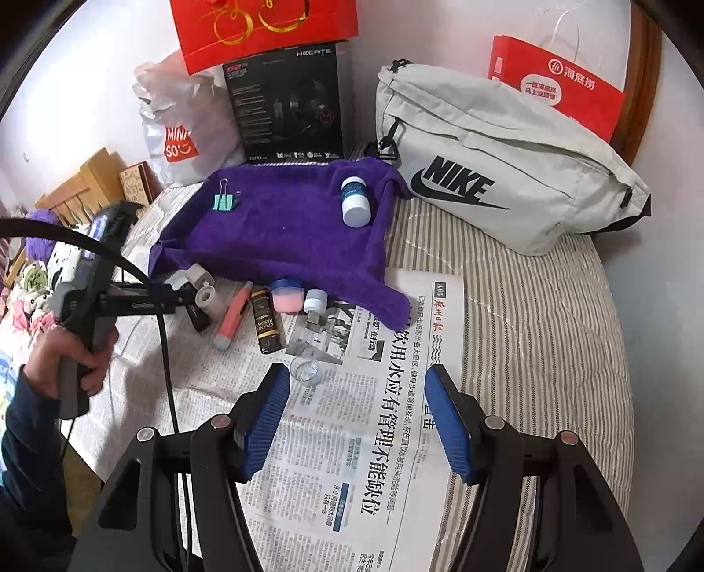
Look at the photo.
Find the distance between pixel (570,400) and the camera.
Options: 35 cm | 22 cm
22 cm
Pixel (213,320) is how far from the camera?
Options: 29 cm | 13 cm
29 cm
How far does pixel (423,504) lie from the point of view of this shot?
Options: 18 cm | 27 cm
18 cm
